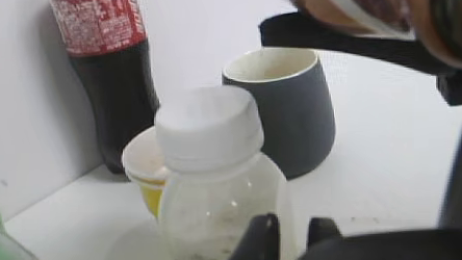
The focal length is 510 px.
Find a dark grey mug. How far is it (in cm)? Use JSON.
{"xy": [277, 86], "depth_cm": 36.8}
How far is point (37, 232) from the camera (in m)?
0.383
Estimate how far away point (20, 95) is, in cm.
40.8
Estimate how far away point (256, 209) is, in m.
0.188
